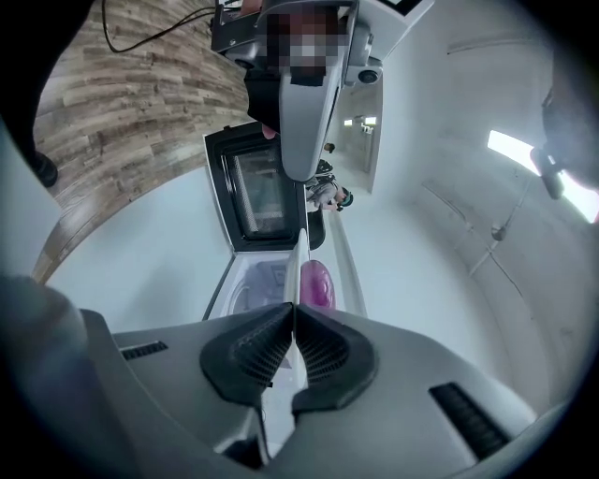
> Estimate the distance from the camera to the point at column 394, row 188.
Roughly 2.266 m.
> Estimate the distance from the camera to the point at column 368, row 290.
Roughly 1.258 m.
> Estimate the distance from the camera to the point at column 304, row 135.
Roughly 0.081 m.
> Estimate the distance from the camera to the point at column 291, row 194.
Roughly 0.352 m.
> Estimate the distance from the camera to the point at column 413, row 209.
Roughly 2.230 m.
